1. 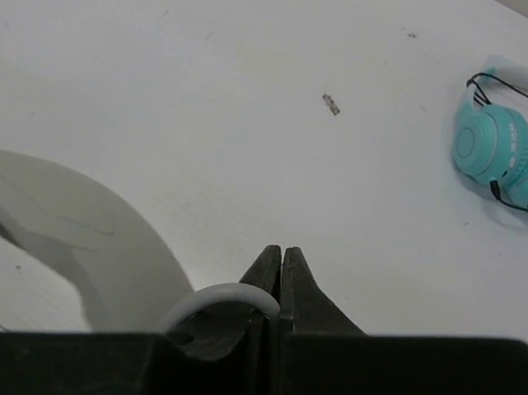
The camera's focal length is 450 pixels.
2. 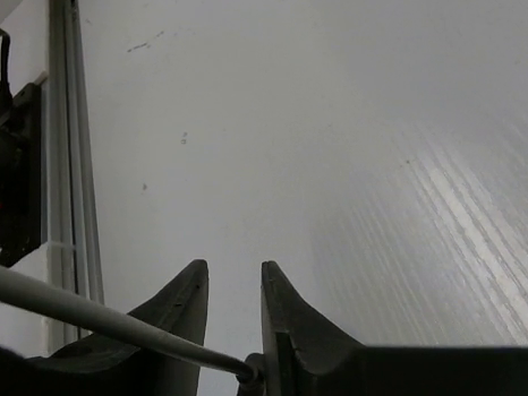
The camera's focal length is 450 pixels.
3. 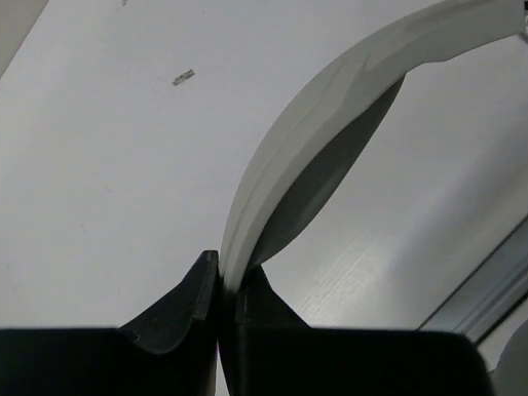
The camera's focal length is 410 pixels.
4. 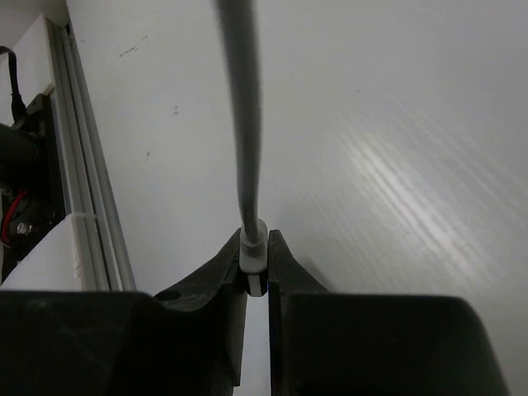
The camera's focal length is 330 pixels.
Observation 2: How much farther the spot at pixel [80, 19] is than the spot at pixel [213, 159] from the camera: 19.2 centimeters.
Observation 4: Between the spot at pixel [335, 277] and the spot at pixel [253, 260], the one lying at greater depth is the spot at pixel [335, 277].
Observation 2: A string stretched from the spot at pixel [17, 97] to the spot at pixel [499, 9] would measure 42.0 centimeters.
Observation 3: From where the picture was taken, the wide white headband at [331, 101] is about 10.0 centimeters away.
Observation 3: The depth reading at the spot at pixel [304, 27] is 45.2 centimeters.
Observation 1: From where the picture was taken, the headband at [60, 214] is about 13.5 centimeters away.
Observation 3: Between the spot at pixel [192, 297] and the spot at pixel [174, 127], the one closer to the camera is the spot at pixel [192, 297].
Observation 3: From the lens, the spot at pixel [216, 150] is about 46.9 centimeters away.
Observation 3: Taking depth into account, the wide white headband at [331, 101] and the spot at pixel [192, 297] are 5.8 centimeters apart.
